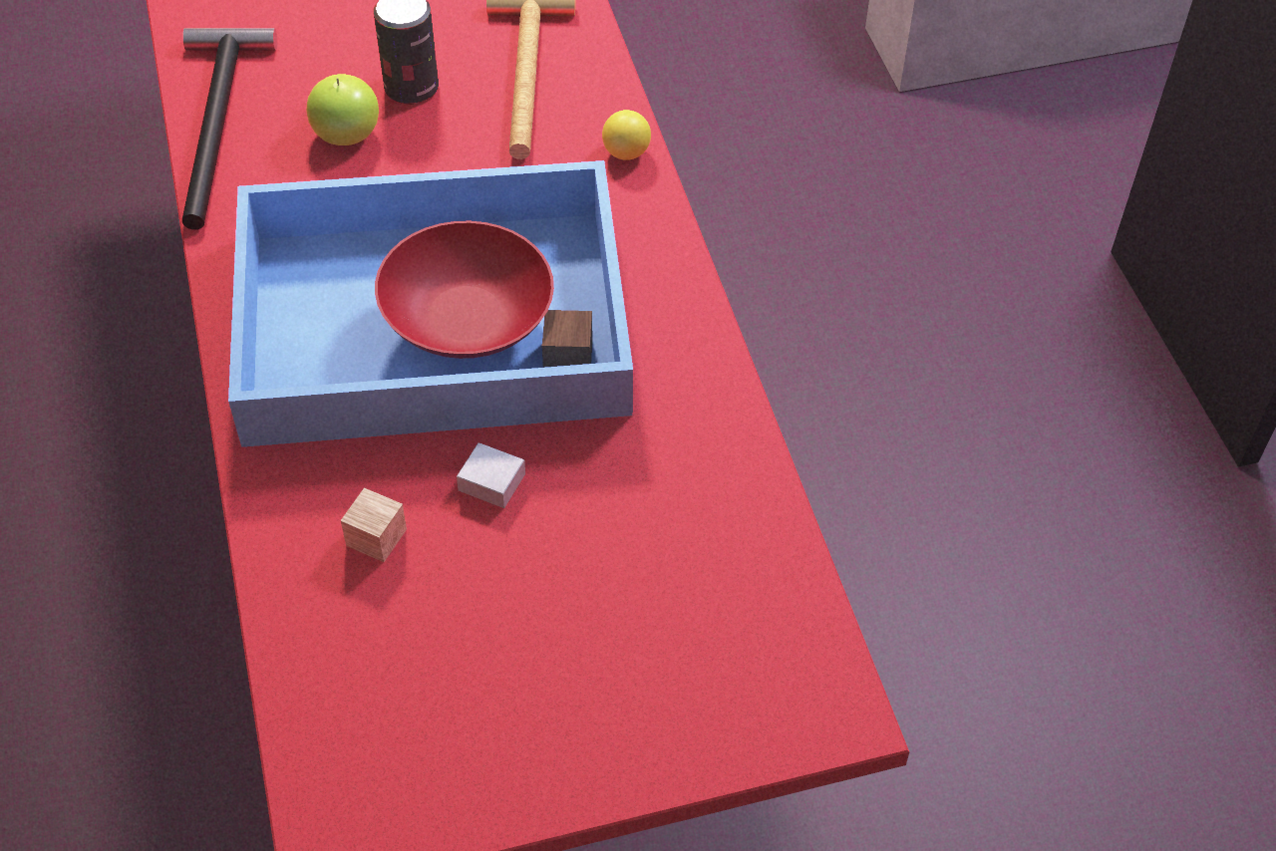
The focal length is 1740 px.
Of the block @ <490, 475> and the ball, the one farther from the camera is the ball.
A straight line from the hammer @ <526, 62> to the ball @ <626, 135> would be 0.2 m long.
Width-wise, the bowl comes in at 0.2 m.
